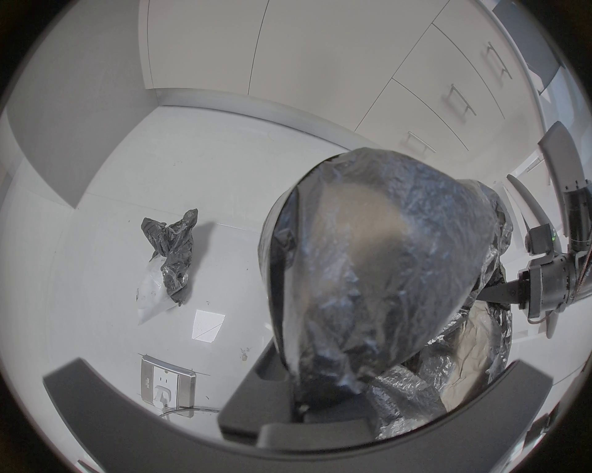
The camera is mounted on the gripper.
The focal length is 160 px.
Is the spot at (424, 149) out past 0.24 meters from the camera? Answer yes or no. yes
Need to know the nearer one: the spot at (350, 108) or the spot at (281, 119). the spot at (350, 108)
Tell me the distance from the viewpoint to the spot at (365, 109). 0.392 meters
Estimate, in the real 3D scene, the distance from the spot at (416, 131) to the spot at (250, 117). 0.611 meters
